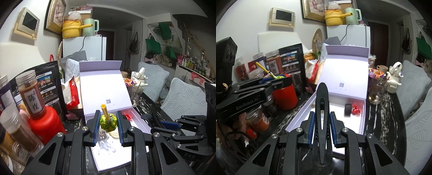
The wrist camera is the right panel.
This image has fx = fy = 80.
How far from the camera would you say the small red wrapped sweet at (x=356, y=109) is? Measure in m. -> 0.307 metres
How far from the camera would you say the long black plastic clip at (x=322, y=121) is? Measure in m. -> 0.106 metres
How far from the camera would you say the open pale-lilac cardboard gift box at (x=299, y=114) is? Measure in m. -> 0.288 metres
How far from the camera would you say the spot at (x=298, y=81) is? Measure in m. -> 0.408 metres
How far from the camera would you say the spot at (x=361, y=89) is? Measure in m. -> 0.313 metres
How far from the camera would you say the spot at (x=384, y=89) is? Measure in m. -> 0.278 metres
